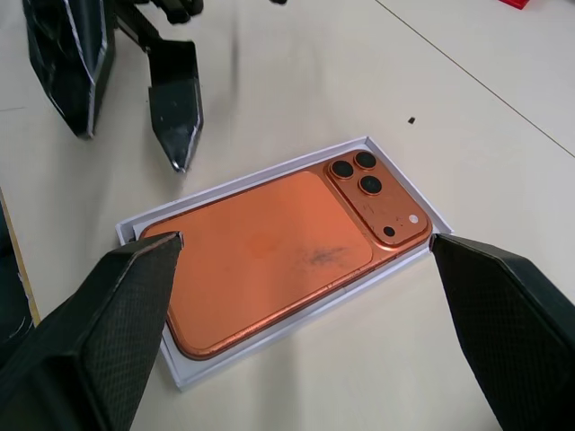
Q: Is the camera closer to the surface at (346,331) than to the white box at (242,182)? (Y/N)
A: Y
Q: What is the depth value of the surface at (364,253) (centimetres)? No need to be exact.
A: about 20 centimetres
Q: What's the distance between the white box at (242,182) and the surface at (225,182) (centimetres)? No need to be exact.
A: about 2 centimetres
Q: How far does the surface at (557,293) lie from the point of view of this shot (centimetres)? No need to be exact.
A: about 6 centimetres
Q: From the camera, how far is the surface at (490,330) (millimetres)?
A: about 72 millimetres
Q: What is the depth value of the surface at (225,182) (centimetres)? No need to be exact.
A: about 24 centimetres
